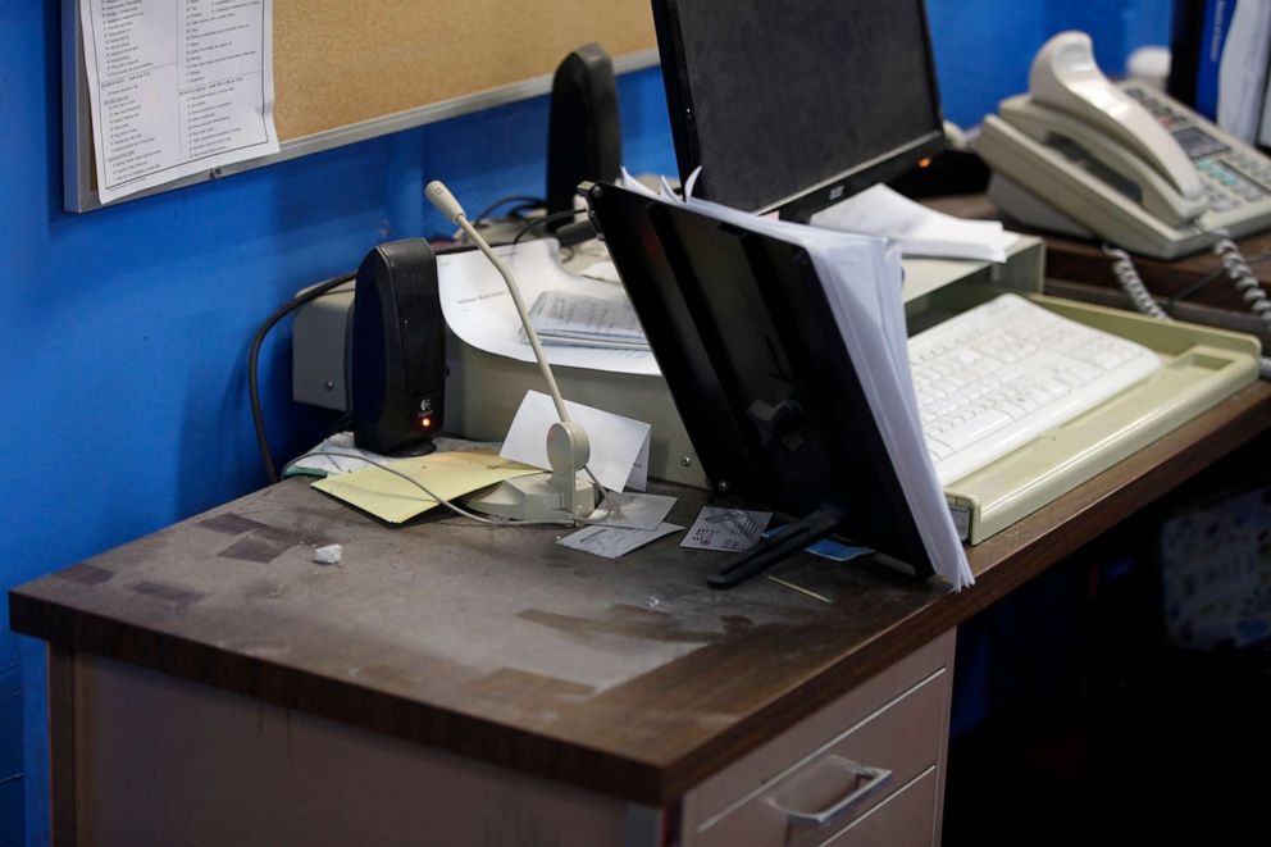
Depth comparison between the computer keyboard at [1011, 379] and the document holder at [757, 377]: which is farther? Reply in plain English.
Ranking the computer keyboard at [1011, 379] and the document holder at [757, 377] by depth, the farther comes out as the computer keyboard.

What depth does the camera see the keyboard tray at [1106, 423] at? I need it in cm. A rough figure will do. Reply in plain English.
The distance between the lens and the keyboard tray at [1106, 423] is 237 cm.

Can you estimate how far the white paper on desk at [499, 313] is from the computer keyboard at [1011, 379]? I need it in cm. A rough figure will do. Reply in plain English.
The actual distance between the computer keyboard at [1011, 379] and the white paper on desk at [499, 313] is close to 49 cm.

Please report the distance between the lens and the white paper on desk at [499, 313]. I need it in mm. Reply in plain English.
Along the camera's viewing axis, the white paper on desk at [499, 313] is 2346 mm out.

